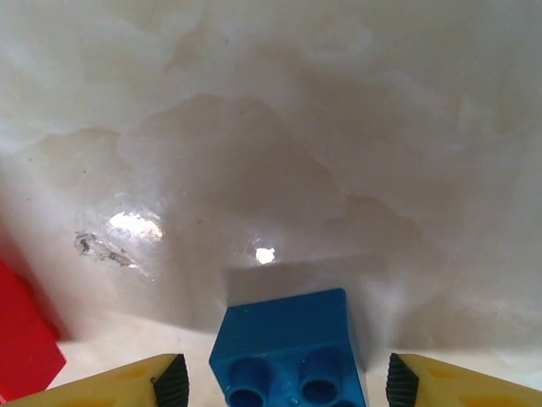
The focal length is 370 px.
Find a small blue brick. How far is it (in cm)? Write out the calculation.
Location: (284, 367)
Edge pixels: (222, 392), (359, 367)
Apparent size = √((359 - 222)² + (392 - 367)²) = 139 px
Physical size ≈ 3.0 cm
Distance = focal length × physical size / apparent size = 370 × 3.0 / 139 = 8.0 cm
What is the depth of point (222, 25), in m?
0.069
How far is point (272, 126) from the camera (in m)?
0.077
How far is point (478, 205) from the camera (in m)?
0.081
